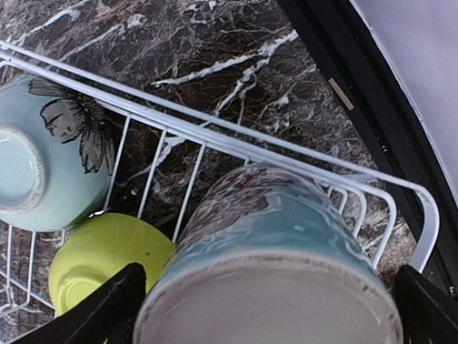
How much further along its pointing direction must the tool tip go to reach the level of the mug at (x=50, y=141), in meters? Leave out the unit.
0.070
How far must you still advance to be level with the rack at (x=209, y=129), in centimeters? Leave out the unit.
12.7
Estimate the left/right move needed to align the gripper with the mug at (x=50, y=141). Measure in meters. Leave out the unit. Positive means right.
-0.128
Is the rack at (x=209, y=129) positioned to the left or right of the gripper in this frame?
left
